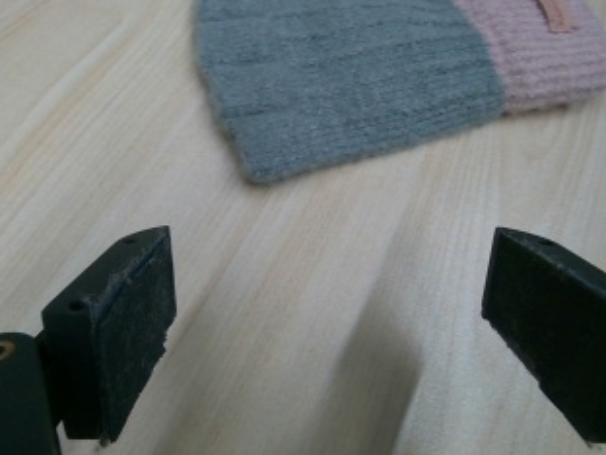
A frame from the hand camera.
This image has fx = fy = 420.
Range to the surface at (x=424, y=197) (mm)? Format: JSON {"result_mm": 142}
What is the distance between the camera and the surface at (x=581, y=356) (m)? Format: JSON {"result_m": 0.071}
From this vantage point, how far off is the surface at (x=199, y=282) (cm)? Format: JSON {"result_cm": 11.9}
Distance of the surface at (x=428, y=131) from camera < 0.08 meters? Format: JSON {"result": false}
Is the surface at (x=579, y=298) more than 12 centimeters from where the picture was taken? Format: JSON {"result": false}
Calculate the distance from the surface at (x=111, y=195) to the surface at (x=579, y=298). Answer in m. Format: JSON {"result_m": 0.120}
